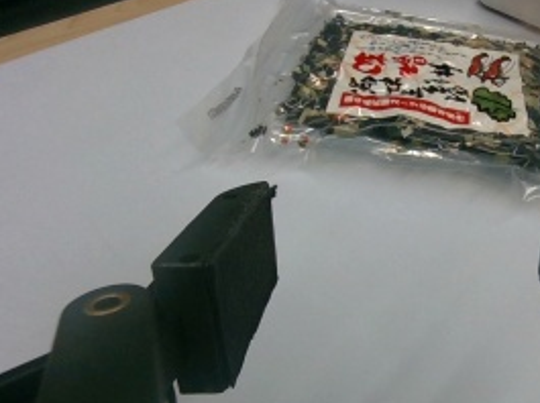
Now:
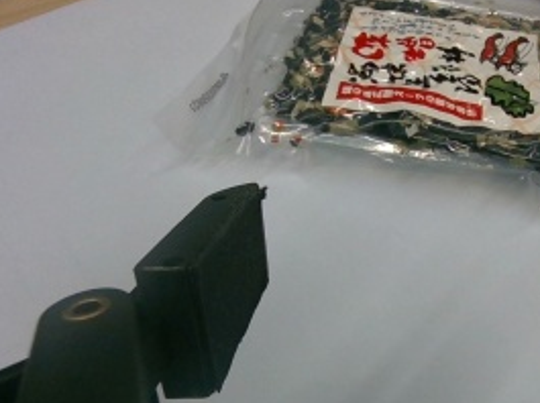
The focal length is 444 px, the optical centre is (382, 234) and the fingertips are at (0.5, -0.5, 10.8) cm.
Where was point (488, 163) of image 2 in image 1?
[475, 160]
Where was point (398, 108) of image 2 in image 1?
[394, 114]
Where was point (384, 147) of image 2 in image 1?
[382, 147]
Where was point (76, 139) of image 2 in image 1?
[104, 141]
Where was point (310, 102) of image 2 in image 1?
[316, 110]
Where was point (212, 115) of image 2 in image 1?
[228, 122]
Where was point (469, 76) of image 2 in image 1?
[458, 87]
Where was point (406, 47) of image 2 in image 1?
[401, 64]
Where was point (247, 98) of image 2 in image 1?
[259, 106]
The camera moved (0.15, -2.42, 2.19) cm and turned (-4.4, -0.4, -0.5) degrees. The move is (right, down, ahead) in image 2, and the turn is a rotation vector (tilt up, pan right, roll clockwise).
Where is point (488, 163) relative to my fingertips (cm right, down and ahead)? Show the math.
In image 1: (475, 160)
Lens distortion: small
With the camera's turn undone = (475, 160) rotated by (4.4, 0.4, 0.5) degrees = (481, 125)
Parallax in y = 125 - 163 = -38 px
Pixels from centre = 125 - 234 = -109 px
Depth = (focal length * move down - pixels from centre * move ahead) / parallax = (444 * (-2.42) - (-109) * 2.19) / (-38) = (-1074.48 - (-238.71)) / (-38) = -835.77 / (-38) = 22.0 cm
Right of the camera = (x - centre x) * depth / focal length = (488 - 382) * 22.0 / 444 = 5.3 cm
Down from the camera = (y - centre y) * depth / focal length = (163 - 234) * 22.0 / 444 = -3.5 cm
From the fingertips = (right, down, depth) - fingertips = (5.3, -3.5, 22.0) - (0.5, -0.5, 10.8) = (4.8, -3.0, 11.2) cm
Is that point where the fingertips would close? no
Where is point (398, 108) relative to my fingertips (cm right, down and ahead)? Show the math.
In image 1: (394, 114)
Lens distortion: small
With the camera's turn undone = (394, 114) rotated by (4.4, 0.4, 0.5) degrees = (399, 77)
Parallax in y = 77 - 108 = -31 px
Pixels from centre = 77 - 234 = -157 px
Depth = (focal length * move down - pixels from centre * move ahead) / parallax = (444 * (-2.42) - (-157) * 2.19) / (-31) = (-1074.48 - (-343.83)) / (-31) = -730.65 / (-31) = 23.6 cm
Right of the camera = (x - centre x) * depth / focal length = (398 - 382) * 23.6 / 444 = 0.9 cm
Down from the camera = (y - centre y) * depth / focal length = (108 - 234) * 23.6 / 444 = -6.7 cm
From the fingertips = (right, down, depth) - fingertips = (0.9, -6.7, 23.6) - (0.5, -0.5, 10.8) = (0.4, -6.2, 12.8) cm
Is that point where the fingertips would close? no
